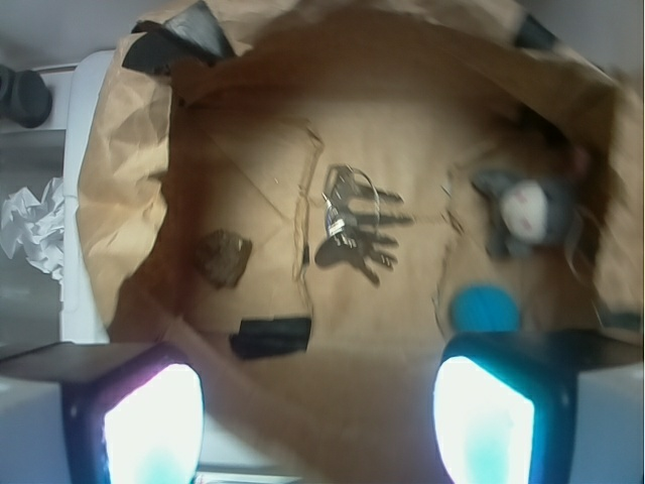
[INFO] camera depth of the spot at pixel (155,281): 22.4 centimetres
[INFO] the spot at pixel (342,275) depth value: 23.0 centimetres
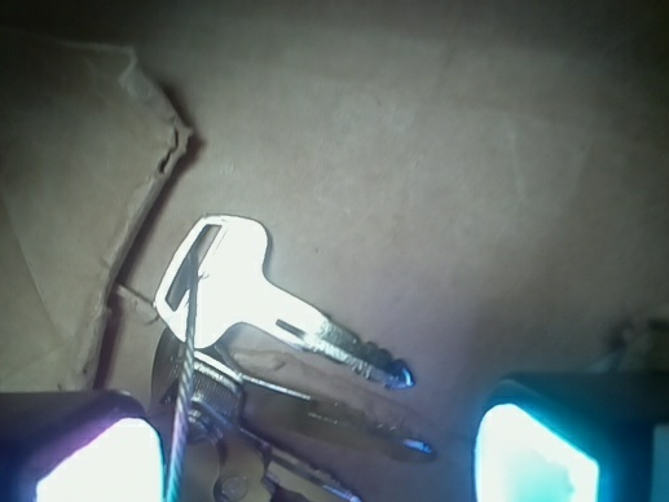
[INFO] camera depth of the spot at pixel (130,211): 9.3 centimetres
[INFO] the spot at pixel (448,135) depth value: 8.5 centimetres
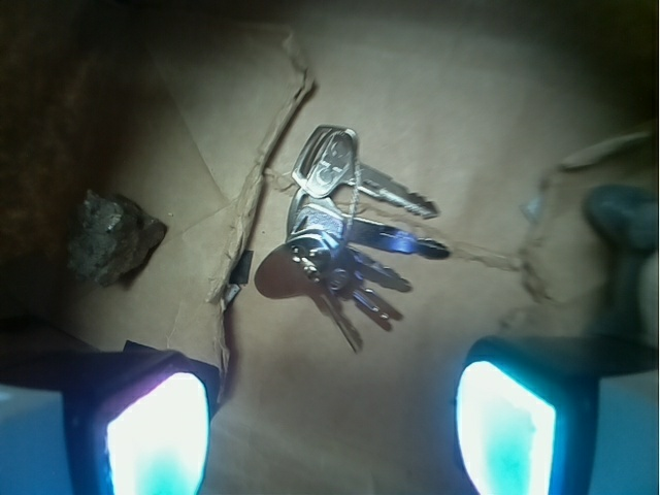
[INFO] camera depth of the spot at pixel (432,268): 12.4 centimetres
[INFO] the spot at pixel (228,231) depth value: 13.4 centimetres
